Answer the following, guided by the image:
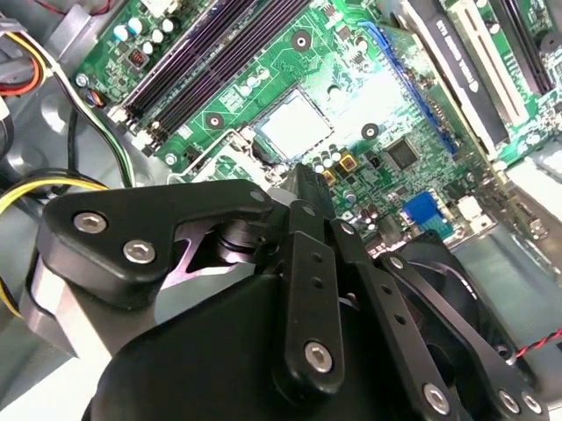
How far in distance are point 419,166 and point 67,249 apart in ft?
0.785

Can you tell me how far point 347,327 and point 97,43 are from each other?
0.723 feet

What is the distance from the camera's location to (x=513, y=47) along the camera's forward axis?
0.203 m

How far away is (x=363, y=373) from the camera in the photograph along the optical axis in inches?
2.87

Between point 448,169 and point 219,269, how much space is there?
21.1cm

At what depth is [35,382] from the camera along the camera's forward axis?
155 millimetres

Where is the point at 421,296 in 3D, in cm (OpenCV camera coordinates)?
(4.4, 2.8, 10.8)

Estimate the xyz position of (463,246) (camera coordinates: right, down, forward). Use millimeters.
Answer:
(127, 27, 239)

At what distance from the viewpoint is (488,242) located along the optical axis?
0.228 meters

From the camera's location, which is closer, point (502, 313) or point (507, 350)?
point (507, 350)

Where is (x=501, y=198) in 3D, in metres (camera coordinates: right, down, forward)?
(0.127, -0.006, 0.198)

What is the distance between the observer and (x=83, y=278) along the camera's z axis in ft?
0.223

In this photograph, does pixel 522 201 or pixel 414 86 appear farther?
pixel 522 201

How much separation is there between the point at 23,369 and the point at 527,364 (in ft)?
0.852

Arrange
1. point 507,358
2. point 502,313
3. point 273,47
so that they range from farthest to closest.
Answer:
point 273,47, point 502,313, point 507,358

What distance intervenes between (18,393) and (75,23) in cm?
20.4

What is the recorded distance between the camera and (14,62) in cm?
18.4

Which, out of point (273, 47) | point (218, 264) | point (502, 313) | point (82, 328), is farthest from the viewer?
point (273, 47)

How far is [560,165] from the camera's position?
0.743 ft

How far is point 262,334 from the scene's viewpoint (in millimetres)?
71

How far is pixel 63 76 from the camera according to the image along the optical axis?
20.7cm

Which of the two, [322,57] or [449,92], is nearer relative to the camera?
[449,92]

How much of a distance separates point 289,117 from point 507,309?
170 millimetres
